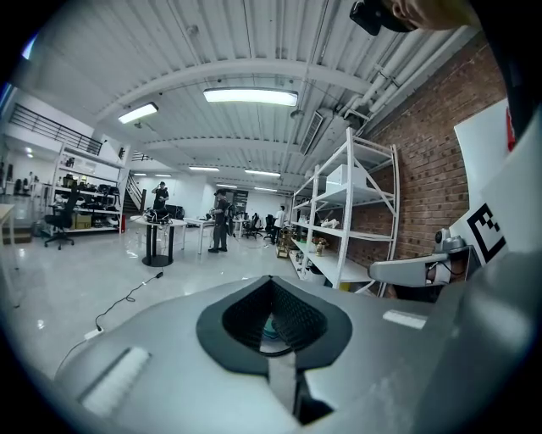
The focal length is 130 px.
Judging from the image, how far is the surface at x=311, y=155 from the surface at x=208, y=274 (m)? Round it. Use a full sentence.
Measured in 3D, the distance from the surface at x=311, y=155 to the surface at x=208, y=274 is 3.2 m.

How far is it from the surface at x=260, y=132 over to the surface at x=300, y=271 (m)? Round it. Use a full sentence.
Measured point to point, the surface at x=260, y=132 and the surface at x=300, y=271 are 3.0 m apart.

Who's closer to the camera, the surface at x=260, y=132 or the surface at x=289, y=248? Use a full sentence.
Weighing the surface at x=260, y=132 against the surface at x=289, y=248 for camera distance, the nearer is the surface at x=260, y=132.

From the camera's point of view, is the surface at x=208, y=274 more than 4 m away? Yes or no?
no

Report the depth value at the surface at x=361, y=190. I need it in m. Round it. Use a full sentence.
From the viewpoint of this photo, the surface at x=361, y=190 is 1.0 m away.

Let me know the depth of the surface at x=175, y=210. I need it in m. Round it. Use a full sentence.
The distance from the camera to the surface at x=175, y=210 is 4.8 m.

